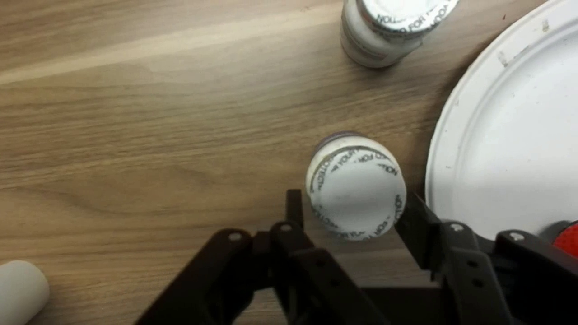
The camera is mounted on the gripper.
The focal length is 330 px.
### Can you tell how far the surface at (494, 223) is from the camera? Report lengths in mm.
212 millimetres

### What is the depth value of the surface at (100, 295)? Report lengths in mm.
254 millimetres

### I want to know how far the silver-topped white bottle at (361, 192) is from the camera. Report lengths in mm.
142 millimetres

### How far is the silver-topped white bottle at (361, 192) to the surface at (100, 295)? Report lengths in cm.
22.6 centimetres

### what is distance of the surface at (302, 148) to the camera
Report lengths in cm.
21.9 centimetres

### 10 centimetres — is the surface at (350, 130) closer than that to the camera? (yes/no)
No

